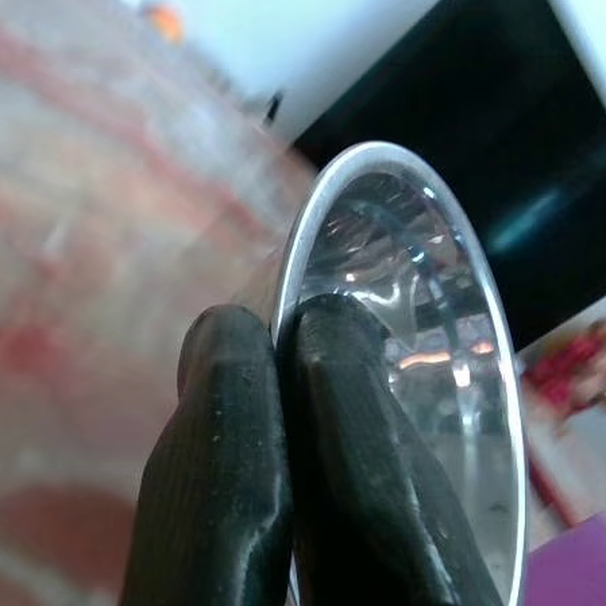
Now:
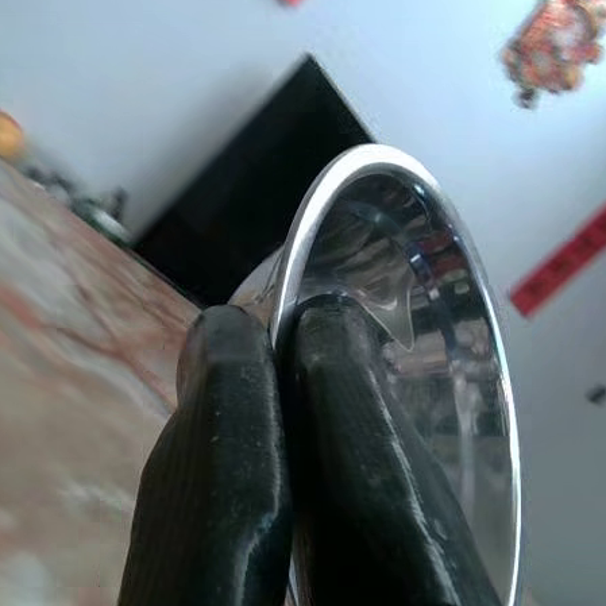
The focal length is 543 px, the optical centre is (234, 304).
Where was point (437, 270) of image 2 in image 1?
moved
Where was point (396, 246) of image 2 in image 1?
moved
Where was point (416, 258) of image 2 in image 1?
moved
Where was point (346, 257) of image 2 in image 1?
moved
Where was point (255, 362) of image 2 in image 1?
on the gripper
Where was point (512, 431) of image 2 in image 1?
moved
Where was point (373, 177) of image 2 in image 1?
on the gripper
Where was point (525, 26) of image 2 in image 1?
out of view
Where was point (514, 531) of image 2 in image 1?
moved
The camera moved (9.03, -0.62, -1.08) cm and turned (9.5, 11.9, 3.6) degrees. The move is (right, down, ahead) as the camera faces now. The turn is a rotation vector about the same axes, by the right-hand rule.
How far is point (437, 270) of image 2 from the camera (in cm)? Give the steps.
Match in image 1: it moved, so can't triangulate
Depth ≈ 18.2 cm
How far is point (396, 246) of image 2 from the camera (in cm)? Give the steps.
Match in image 1: it moved, so can't triangulate
Depth ≈ 17.3 cm
